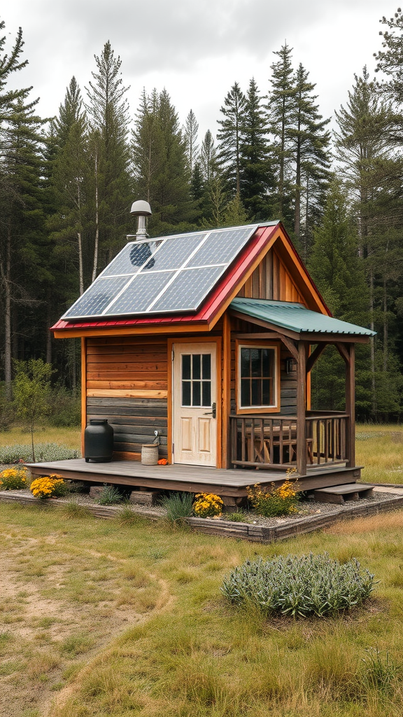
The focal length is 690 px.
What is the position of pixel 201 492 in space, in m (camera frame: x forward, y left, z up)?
(10.45, 0.01, -2.04)

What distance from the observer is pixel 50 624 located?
20.6 feet

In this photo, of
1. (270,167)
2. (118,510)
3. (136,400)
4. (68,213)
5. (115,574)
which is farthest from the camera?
(270,167)

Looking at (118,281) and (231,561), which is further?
(118,281)

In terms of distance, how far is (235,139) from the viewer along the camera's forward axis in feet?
139

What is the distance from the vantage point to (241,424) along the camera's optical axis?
11648 millimetres

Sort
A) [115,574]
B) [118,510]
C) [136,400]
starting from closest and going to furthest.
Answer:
1. [115,574]
2. [118,510]
3. [136,400]

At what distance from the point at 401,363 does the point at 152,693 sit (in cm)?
3335

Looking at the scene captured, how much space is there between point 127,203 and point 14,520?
25383 mm

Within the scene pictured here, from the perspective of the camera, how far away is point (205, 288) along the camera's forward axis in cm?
1156

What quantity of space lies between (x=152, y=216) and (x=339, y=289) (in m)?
10.9

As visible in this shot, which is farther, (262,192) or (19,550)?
(262,192)

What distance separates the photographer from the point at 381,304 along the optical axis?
37.4 m

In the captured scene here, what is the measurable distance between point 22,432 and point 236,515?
17.2 m

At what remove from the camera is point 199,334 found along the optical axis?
12.3m

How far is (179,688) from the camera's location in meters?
4.71

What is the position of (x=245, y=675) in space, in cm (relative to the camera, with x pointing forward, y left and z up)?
(489, -32, -225)

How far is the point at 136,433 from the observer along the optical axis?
13.3 m

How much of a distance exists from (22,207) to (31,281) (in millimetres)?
4021

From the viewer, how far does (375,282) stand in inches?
1522

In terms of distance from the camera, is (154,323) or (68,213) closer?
(154,323)

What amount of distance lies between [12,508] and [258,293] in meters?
5.95

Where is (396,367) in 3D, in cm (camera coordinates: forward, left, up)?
(3491, -988, -44)
